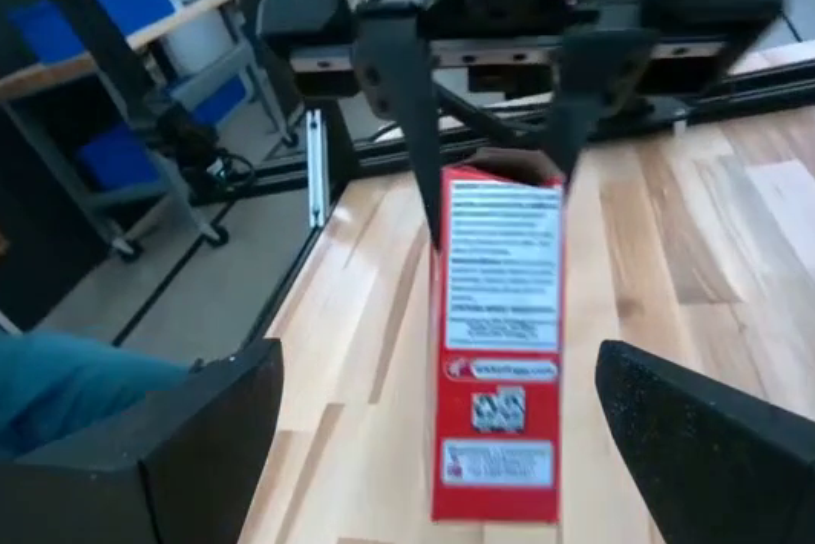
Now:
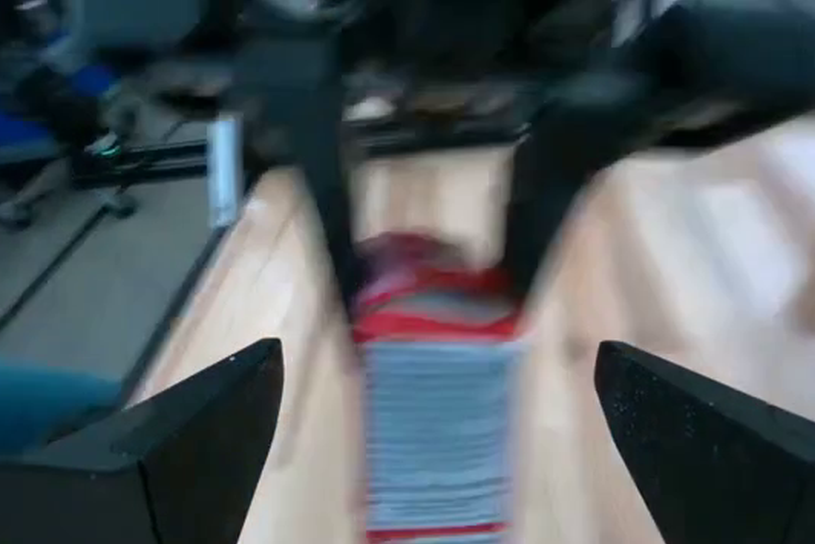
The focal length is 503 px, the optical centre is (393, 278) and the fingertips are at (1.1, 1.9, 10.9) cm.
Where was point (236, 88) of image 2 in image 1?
[352, 58]
